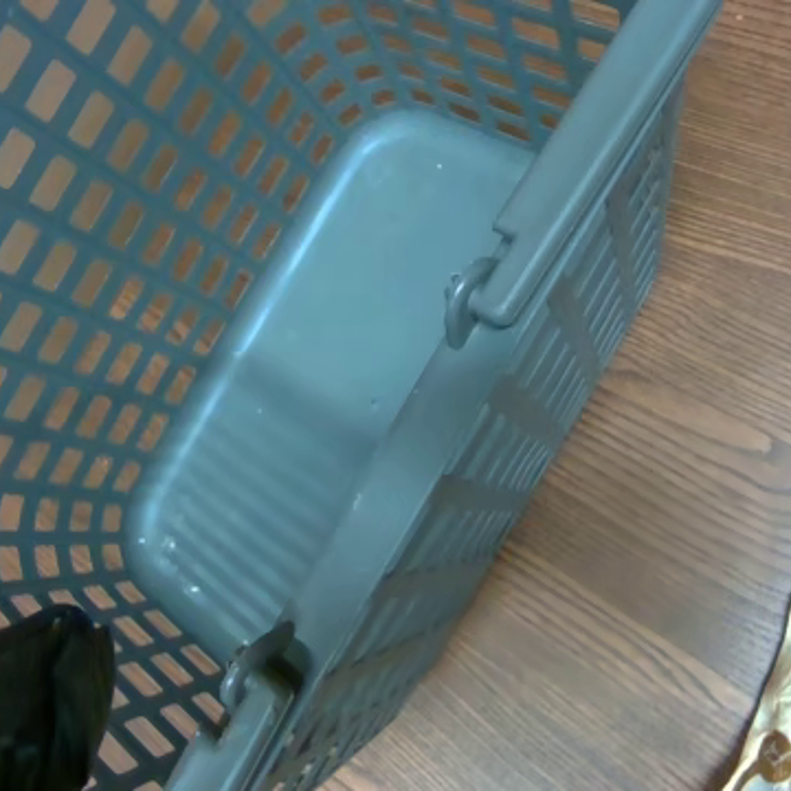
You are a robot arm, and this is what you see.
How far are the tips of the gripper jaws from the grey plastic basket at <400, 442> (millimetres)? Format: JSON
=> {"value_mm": 67}
